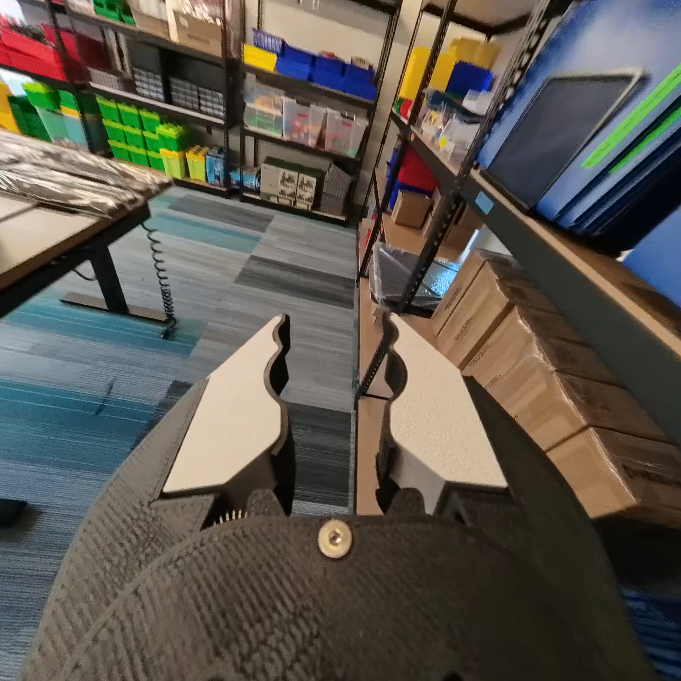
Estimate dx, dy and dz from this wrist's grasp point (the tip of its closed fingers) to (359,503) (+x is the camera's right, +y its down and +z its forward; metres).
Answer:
(0.076, 0.662, 0.982)

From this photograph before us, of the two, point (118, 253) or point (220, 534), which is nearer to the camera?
point (220, 534)

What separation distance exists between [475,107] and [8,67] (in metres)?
3.812

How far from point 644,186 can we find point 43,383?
1.970m

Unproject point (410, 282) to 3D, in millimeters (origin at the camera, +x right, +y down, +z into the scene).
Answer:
(261, -216, 1060)

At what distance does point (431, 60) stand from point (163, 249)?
211.4 cm

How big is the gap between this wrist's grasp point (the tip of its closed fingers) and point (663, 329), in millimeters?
344

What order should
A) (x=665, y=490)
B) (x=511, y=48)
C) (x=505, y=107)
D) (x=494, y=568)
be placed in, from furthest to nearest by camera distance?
(x=511, y=48), (x=505, y=107), (x=665, y=490), (x=494, y=568)

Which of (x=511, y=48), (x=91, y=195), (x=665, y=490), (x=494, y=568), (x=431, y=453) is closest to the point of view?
(x=494, y=568)

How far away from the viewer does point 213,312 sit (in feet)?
6.015

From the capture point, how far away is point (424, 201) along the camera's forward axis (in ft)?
6.095

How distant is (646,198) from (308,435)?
1.321 m

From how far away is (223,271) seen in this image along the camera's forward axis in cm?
217.5

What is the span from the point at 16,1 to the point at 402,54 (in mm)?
3456

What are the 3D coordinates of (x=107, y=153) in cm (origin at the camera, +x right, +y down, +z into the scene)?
(-244.3, -195.9, 299.7)

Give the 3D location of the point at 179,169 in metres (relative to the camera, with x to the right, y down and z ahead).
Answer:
(-1.649, -1.754, 2.923)

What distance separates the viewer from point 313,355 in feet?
5.807

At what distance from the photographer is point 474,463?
0.067 m

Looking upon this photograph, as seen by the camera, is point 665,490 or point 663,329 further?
point 665,490

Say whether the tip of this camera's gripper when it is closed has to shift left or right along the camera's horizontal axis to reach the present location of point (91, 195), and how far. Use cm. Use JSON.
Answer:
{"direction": "left", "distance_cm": 81.0}

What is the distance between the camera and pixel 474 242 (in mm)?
1961

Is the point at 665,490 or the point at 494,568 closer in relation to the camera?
the point at 494,568

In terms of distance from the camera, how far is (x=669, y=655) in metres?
0.275

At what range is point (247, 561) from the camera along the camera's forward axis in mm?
47

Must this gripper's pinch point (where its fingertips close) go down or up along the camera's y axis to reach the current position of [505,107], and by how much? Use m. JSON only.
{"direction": "up", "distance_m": 0.548}

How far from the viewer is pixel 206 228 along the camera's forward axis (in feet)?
8.435

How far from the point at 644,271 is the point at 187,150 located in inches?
152.00
